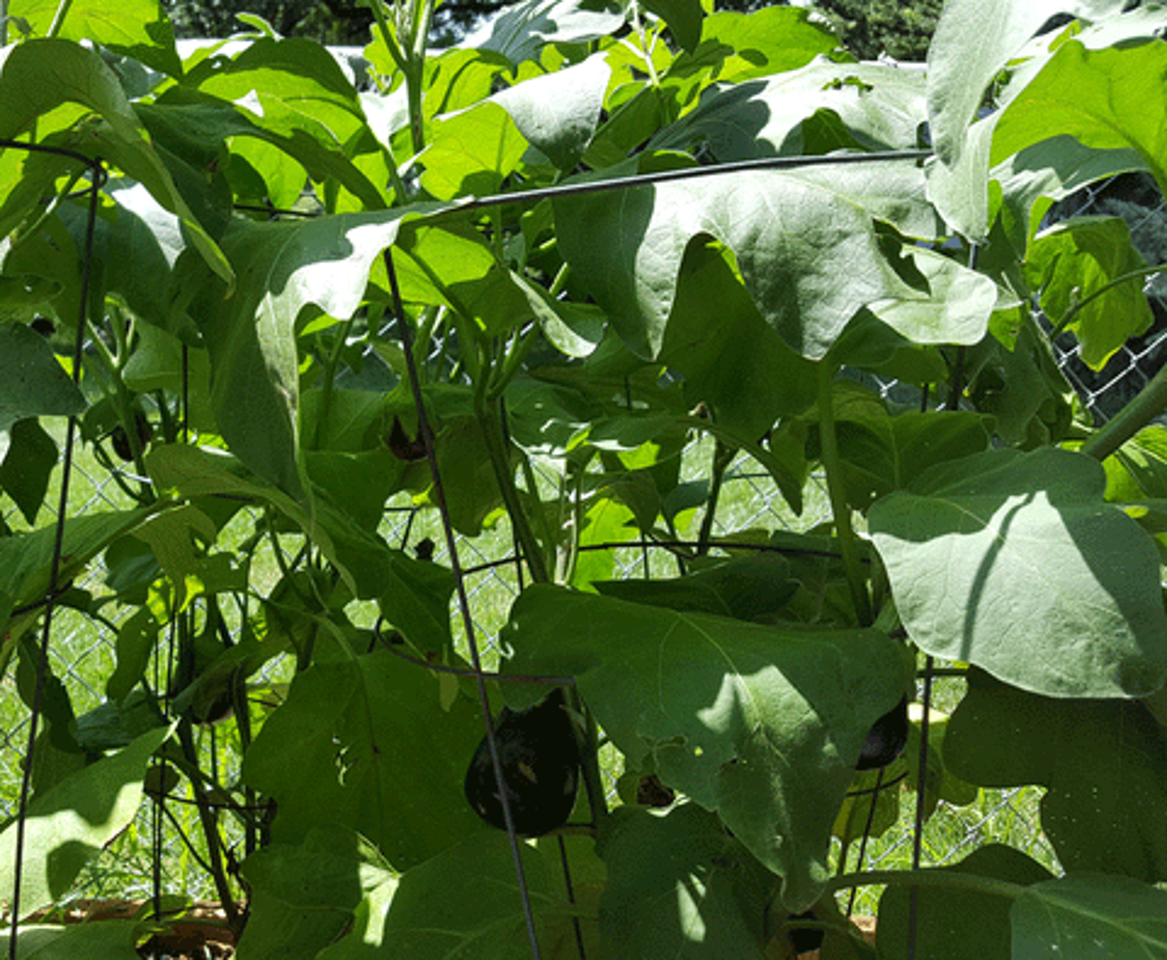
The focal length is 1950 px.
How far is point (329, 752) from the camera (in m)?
1.43
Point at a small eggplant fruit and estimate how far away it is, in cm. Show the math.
Location: (528, 769)
Endpoints: (504, 827), (555, 691)
Span in the image = sqrt((555 - 504)^2 + (827 - 691)^2) = 145 px
Physical span: about 9.1 cm
Depth = focal length * physical span / span in the image = 1950 * 9.1 / 145 = 122.4 cm
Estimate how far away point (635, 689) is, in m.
1.10
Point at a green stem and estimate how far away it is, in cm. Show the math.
Location: (839, 497)
Endpoints: (820, 363), (864, 625)
Span in the image = sqrt((864 - 820)^2 + (625 - 363)^2) = 266 px
Physical span: about 16.2 cm
Depth = focal length * physical span / span in the image = 1950 * 16.2 / 266 = 118.8 cm
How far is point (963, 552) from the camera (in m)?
1.06
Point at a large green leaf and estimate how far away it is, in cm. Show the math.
Location: (769, 261)
Endpoints: (560, 227), (993, 295)
Span in the image = sqrt((993 - 560)^2 + (295 - 227)^2) = 438 px
Physical span: about 24.4 cm
Depth = focal length * physical span / span in the image = 1950 * 24.4 / 438 = 108.6 cm
